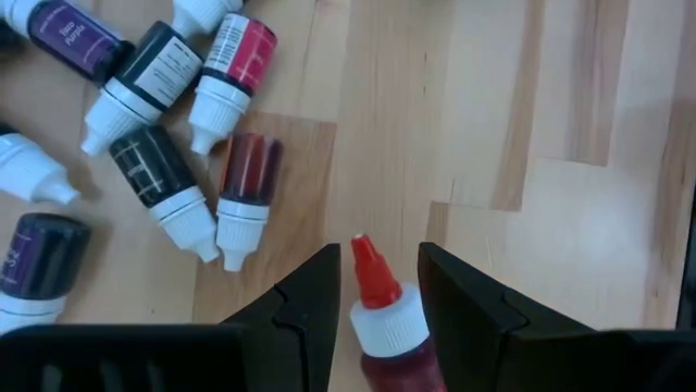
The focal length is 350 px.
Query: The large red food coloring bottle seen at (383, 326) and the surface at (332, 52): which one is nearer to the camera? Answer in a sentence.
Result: Between the large red food coloring bottle seen at (383, 326) and the surface at (332, 52), the one more in the foreground is the large red food coloring bottle seen at (383, 326).
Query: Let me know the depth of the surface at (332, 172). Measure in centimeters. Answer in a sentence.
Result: In this image, the depth of the surface at (332, 172) is roughly 14.0 cm.
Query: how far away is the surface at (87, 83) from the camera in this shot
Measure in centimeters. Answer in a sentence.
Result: Looking through the camera, the surface at (87, 83) is about 12.1 cm away.
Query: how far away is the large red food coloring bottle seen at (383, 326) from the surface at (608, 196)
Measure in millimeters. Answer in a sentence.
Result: Going straight from the surface at (608, 196) to the large red food coloring bottle seen at (383, 326) covers 130 mm.
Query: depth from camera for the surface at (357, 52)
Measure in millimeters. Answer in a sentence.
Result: The camera sees the surface at (357, 52) at a depth of 140 mm.
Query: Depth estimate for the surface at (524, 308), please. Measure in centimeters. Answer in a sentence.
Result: The surface at (524, 308) has a depth from the camera of 6.4 cm.
